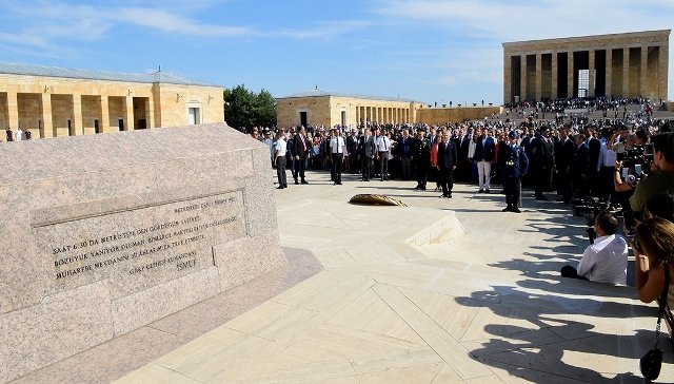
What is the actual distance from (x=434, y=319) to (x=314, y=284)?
1.49 metres

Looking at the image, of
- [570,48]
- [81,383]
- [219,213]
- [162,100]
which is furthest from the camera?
[570,48]

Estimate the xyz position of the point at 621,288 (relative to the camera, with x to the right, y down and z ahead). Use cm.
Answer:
(320, 108, 575)

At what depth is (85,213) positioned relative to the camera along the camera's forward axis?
4098mm

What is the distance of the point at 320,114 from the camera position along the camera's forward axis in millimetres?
48125

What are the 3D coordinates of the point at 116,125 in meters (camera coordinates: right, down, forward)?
(-15.32, -4.64, 35.53)

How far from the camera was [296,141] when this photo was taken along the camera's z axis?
1642cm

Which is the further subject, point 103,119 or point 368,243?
point 103,119

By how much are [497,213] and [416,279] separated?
6773 millimetres

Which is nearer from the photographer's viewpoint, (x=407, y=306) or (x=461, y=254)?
(x=407, y=306)

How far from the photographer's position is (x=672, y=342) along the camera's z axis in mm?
3721

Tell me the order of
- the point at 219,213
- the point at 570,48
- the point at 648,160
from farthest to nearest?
1. the point at 570,48
2. the point at 648,160
3. the point at 219,213

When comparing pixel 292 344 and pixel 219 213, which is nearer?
pixel 292 344

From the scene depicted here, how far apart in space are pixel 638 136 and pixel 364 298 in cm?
627

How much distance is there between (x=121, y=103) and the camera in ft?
116

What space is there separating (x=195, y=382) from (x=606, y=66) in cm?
7079

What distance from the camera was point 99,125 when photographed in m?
33.4

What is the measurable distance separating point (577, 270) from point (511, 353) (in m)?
2.84

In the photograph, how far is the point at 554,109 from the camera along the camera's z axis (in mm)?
55344

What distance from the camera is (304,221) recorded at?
9.41m

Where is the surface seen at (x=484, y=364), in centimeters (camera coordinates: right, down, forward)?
(107, 125, 372)

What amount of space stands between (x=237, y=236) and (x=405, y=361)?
2.54m

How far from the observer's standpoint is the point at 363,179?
17984 mm
